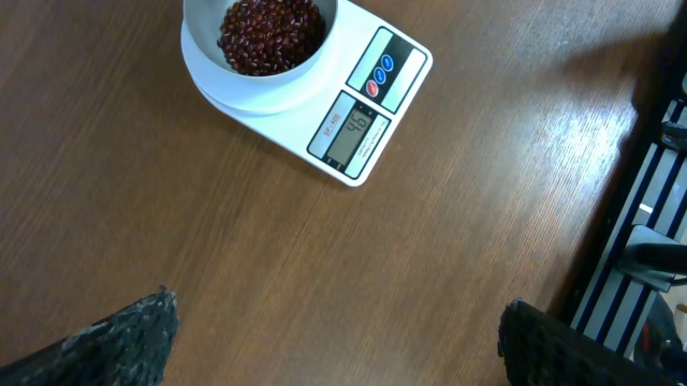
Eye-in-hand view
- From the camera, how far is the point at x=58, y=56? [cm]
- around 35.3 centimeters
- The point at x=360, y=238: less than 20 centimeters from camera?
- no
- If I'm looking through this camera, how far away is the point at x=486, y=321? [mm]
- around 333 millimeters
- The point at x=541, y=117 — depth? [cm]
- around 34.8 centimeters
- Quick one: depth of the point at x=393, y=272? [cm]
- around 33.6 centimeters
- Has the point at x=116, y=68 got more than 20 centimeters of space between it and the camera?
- yes
